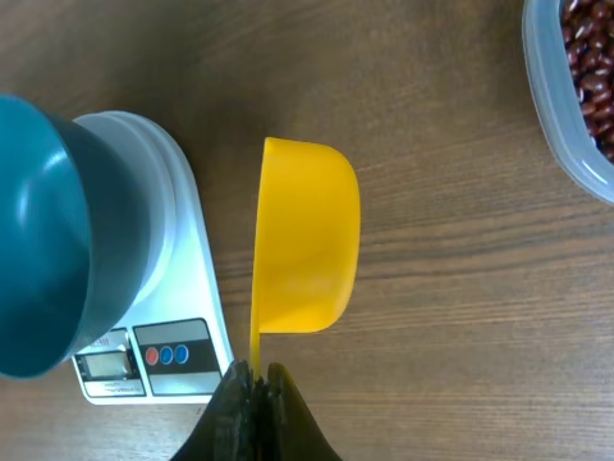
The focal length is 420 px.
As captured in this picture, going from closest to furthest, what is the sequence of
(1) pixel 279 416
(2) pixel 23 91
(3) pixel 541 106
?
(1) pixel 279 416 → (3) pixel 541 106 → (2) pixel 23 91

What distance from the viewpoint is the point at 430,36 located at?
23.8cm

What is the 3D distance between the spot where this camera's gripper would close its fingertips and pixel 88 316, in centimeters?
15.3

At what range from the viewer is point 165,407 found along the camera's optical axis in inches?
12.57

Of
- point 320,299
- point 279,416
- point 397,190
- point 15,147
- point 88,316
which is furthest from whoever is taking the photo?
point 15,147

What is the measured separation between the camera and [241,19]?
11.02 inches

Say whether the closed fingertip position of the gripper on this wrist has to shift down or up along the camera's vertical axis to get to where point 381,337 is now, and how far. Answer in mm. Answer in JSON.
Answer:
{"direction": "down", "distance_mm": 29}

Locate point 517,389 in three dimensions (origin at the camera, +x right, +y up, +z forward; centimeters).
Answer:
(11.0, -8.4, 23.1)

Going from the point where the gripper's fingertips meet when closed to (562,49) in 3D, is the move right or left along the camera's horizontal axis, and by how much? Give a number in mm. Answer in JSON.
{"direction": "right", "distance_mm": 99}

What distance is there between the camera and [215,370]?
0.279m

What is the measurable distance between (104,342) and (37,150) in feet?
0.505

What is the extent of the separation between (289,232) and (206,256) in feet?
0.604

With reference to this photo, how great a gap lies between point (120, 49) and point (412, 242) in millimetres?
270

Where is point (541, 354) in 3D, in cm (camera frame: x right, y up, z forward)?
(12.0, -6.4, 22.6)

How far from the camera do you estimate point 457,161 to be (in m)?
0.236

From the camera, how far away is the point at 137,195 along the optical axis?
0.247 metres

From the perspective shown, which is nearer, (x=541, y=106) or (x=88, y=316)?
(x=541, y=106)

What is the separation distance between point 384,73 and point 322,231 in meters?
0.171

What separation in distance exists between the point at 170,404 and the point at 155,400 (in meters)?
0.017

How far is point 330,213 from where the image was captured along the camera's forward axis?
0.111 metres

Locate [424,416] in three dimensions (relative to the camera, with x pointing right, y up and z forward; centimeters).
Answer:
(6.7, -10.8, 24.8)

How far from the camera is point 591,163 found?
15.0cm

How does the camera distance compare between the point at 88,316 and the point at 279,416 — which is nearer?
the point at 279,416

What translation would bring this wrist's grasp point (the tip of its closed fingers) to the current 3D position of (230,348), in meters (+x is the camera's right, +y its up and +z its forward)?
(-0.042, -0.047, 0.187)

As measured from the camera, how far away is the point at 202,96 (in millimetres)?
293

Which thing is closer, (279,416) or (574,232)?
(279,416)

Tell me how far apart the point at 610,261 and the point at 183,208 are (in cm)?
23.8
